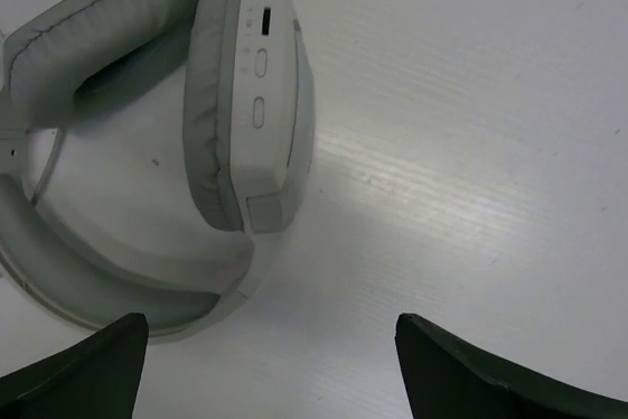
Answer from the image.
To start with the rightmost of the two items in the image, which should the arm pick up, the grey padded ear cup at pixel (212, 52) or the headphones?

The grey padded ear cup

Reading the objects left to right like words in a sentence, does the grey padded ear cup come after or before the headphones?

After

